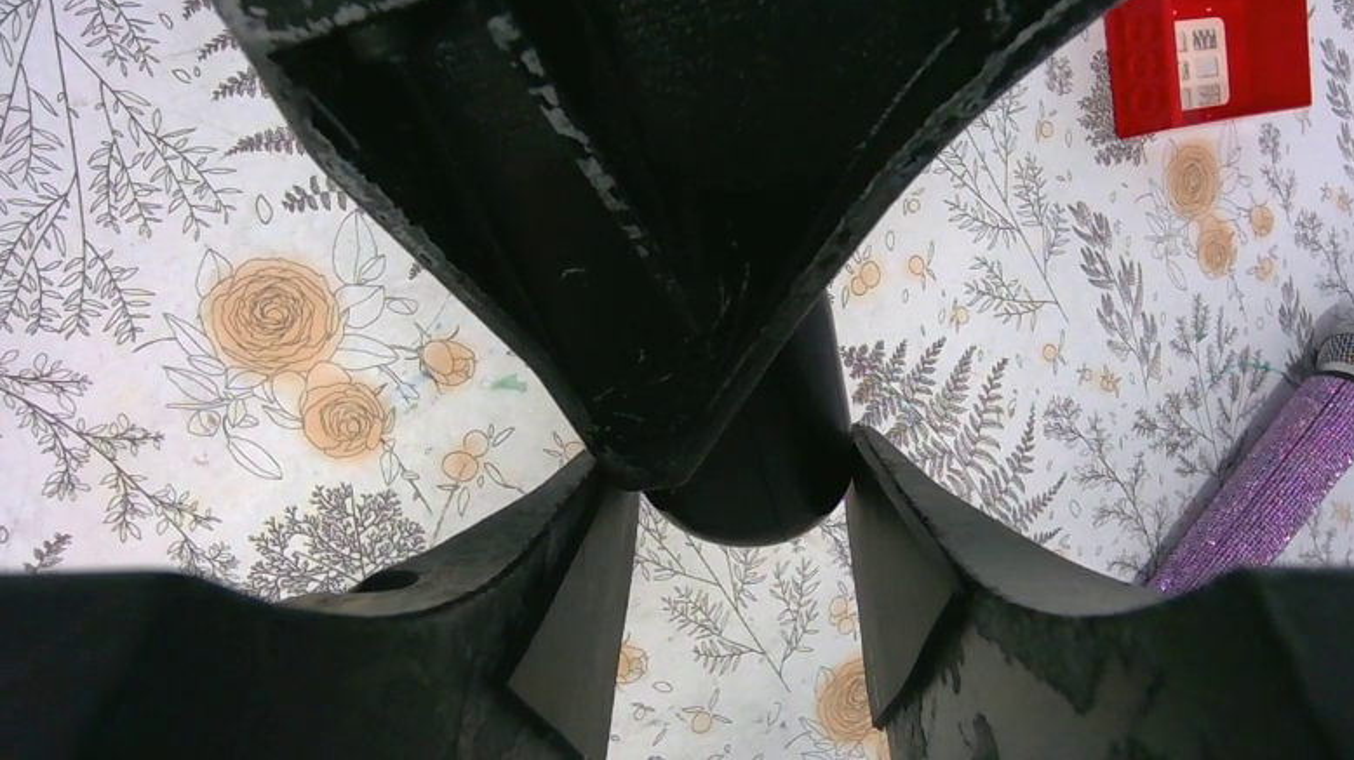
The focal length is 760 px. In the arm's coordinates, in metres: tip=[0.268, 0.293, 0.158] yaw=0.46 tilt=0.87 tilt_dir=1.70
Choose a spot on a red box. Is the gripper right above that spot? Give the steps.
Red box: pixel (1206, 39)
Where the gripper would land: (740, 443)
Offset right in the picture ≈ 0.313 m
Offset up in the picture ≈ 0.164 m
Picture right, in the arm's axes = (cos(yaw), sin(yaw)) = (cos(0.46), sin(0.46)) = (0.896, 0.444)
Picture up, in the arm's axes = (-sin(yaw), cos(yaw)) = (-0.444, 0.896)
Move = offset right · picture right + offset up · picture up = 0.313 · (0.896, 0.444) + 0.164 · (-0.444, 0.896) = (0.208, 0.286) m
New position = tip + move = (0.268, 0.293) + (0.208, 0.286) = (0.476, 0.579) m
Distance to move = √(0.208² + 0.286²) = 0.354 m
Lined up (within 0.02 m)? 0.354 ≥ 0.02, so no
